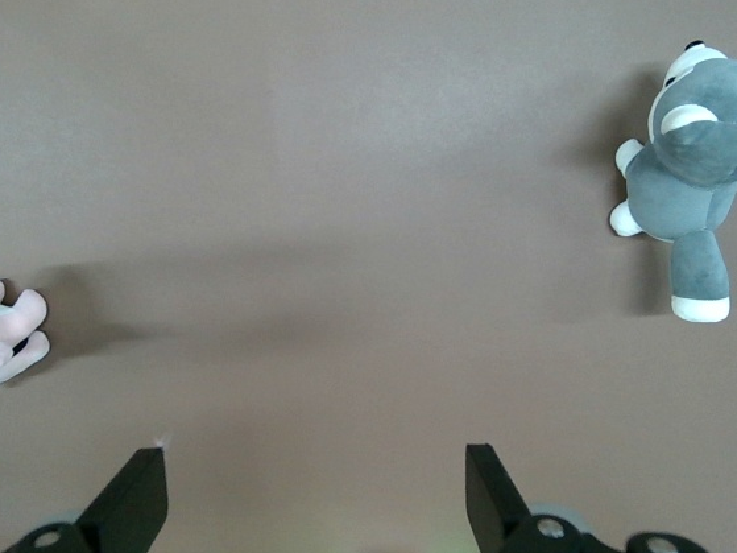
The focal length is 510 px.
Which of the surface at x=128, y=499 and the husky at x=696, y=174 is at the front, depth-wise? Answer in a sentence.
Of the surface at x=128, y=499 and the husky at x=696, y=174, the lower depth value goes to the surface at x=128, y=499.
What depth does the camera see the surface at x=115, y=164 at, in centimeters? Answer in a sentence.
Relative to the camera, the surface at x=115, y=164 sits at a depth of 59.6 cm.
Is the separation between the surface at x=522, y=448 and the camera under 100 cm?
yes
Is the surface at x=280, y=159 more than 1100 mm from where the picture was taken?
no
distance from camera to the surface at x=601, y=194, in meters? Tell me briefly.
The surface at x=601, y=194 sits 0.612 m from the camera.
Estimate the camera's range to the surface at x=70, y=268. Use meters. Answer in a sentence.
In camera coordinates, the surface at x=70, y=268 has a depth of 0.621 m.
